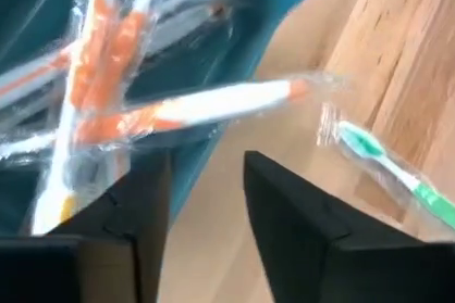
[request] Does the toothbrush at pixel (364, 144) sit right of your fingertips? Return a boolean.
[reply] true
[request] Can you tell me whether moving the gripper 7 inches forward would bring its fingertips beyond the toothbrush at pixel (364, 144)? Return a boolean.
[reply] true
